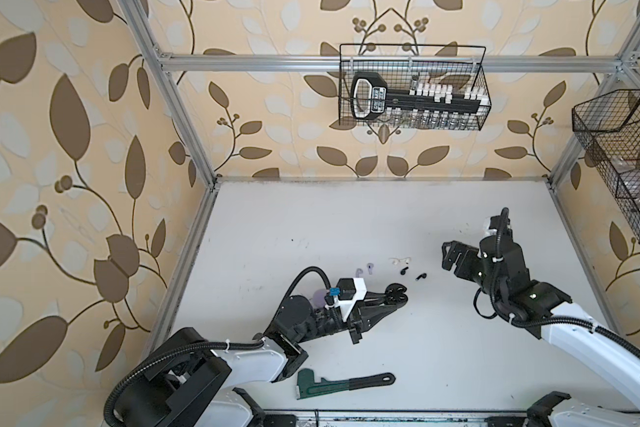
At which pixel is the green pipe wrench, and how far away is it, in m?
(307, 386), 0.801 m
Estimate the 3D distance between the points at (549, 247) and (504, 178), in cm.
30.7
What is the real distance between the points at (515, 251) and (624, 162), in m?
0.464
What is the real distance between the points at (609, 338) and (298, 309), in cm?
47.1
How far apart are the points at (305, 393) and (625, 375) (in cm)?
59.4
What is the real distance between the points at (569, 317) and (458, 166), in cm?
76.3
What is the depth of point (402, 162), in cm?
120.6
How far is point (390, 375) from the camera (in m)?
0.822
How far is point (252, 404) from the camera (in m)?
0.670
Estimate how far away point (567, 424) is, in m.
0.602
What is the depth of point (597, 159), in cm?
83.3
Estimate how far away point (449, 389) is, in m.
0.818
